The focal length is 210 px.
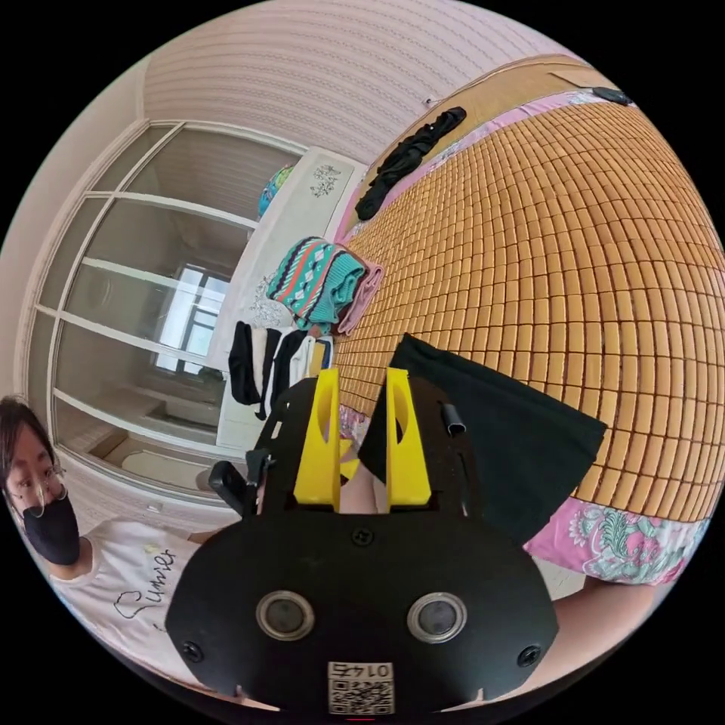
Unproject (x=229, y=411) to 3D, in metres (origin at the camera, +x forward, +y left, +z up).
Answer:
(1.354, 0.950, -0.308)

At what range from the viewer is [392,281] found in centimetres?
61.9

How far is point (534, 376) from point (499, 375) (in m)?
0.053

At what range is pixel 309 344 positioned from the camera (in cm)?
80.7

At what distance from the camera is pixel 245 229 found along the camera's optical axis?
1238 mm

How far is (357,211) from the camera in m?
1.034

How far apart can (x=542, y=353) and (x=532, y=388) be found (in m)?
0.056

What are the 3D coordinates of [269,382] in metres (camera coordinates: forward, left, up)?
(0.777, 0.348, -0.050)

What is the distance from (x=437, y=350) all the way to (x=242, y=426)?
1.511 m

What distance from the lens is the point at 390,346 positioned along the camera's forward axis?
1.789 feet

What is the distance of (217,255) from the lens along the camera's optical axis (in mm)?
1191

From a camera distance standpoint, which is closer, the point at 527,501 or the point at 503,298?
the point at 527,501

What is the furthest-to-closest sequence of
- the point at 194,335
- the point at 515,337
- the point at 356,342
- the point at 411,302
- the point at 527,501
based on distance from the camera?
the point at 194,335
the point at 356,342
the point at 411,302
the point at 515,337
the point at 527,501

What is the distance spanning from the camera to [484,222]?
0.360 meters

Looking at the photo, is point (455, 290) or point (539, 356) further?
point (455, 290)

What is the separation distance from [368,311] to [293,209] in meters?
1.225

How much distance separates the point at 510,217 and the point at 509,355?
0.980 ft

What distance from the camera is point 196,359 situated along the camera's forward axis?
116.5 centimetres

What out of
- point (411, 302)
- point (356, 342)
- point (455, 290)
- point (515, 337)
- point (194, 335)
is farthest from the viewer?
point (194, 335)

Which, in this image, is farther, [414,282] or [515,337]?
[414,282]

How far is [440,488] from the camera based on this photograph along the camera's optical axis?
59 mm

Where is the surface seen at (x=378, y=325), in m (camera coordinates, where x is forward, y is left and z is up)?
(0.619, -0.056, 0.129)

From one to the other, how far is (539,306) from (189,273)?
1799mm
